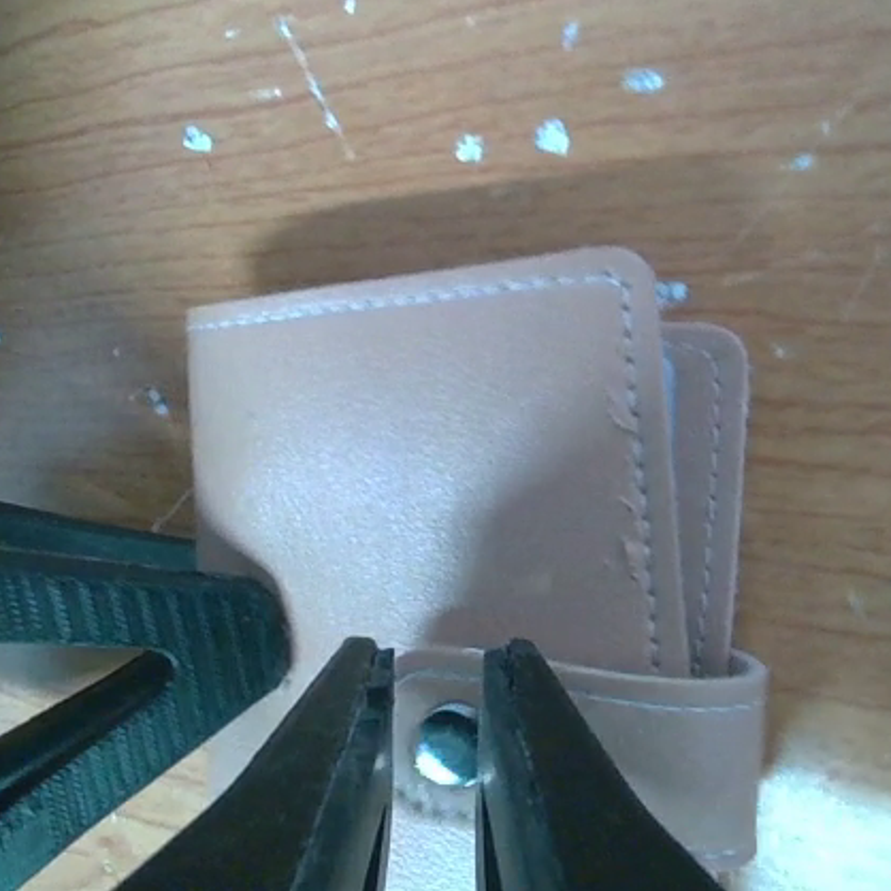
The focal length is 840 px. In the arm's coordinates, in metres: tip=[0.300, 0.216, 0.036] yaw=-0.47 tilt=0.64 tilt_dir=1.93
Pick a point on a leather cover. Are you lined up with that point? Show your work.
Leather cover: at (463, 461)
Where the gripper would land, going straight down: (445, 672)
Error right in the picture ≈ -0.001 m
Error up in the picture ≈ 0.023 m
Picture right, in the arm's axes = (cos(yaw), sin(yaw)) = (cos(-0.47), sin(-0.47)) = (0.892, -0.453)
Picture up, in the arm's axes = (-sin(yaw), cos(yaw)) = (0.453, 0.892)
Move = error right · picture right + error up · picture up = -0.001 · (0.892, -0.453) + 0.023 · (0.453, 0.892) = (0.010, 0.021) m
New position = tip + move = (0.300, 0.216) + (0.010, 0.021) = (0.310, 0.237) m
Length of the move = √(0.010² + 0.021²) = 0.023 m
Lined up (within 0.02 m)? 0.023 ≥ 0.02, so no
